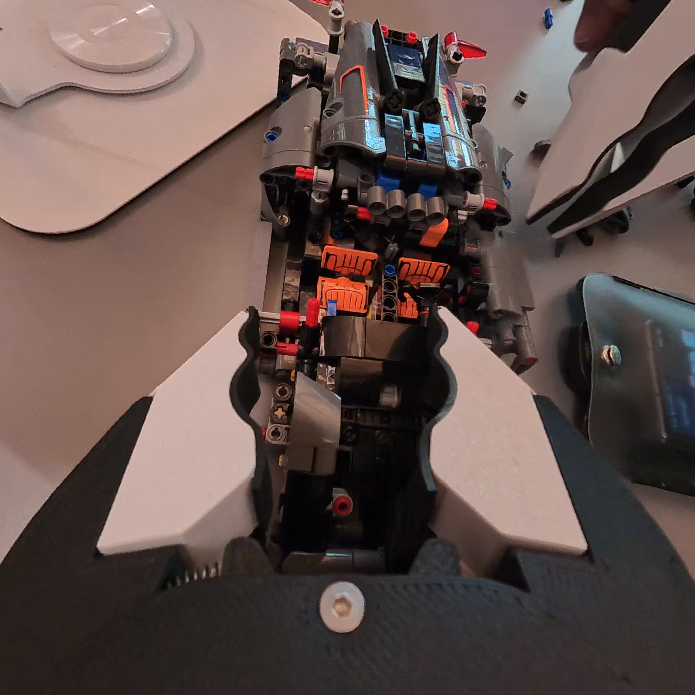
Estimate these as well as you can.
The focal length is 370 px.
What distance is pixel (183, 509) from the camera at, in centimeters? around 6.5 cm
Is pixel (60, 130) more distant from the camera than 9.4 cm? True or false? true
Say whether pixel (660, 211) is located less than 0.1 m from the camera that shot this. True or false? false
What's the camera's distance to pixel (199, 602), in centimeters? around 4.9 cm
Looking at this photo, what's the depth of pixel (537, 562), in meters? around 0.058 m
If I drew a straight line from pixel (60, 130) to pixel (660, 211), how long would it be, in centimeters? around 37.0 cm
